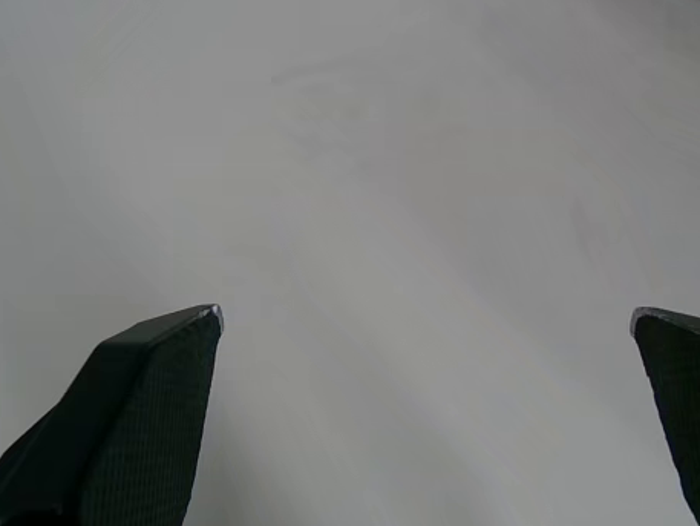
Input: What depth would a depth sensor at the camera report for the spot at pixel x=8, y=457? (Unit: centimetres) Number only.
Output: 6.4
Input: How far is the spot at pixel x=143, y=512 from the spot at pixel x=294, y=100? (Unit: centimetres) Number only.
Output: 22.7
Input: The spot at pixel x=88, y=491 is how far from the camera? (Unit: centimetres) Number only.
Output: 5.9
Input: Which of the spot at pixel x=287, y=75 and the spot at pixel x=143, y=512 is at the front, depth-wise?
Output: spot at pixel x=143, y=512
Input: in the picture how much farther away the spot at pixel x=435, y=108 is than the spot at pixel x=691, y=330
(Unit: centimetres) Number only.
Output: 17.8
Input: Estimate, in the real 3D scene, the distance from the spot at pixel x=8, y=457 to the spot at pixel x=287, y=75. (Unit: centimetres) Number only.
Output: 24.1
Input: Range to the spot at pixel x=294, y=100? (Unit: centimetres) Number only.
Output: 27.2
